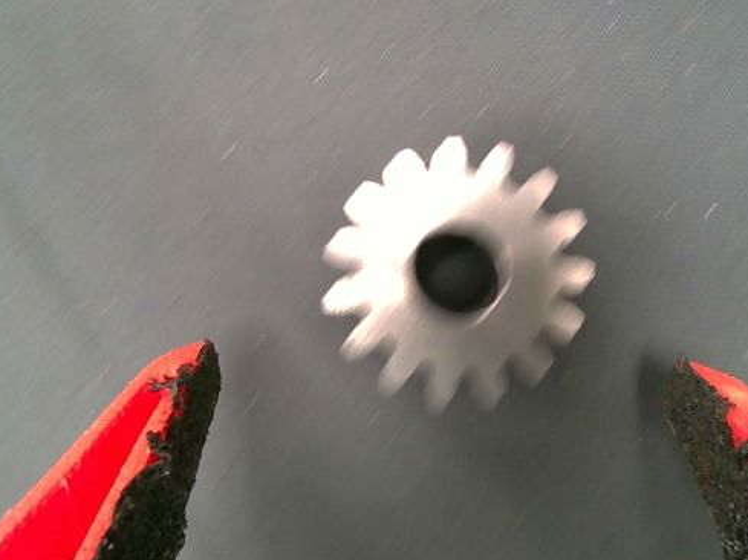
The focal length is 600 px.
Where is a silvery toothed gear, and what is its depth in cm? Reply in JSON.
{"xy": [448, 251], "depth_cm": 11.3}
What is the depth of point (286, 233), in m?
0.12
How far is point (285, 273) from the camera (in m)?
0.12
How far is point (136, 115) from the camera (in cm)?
12.2
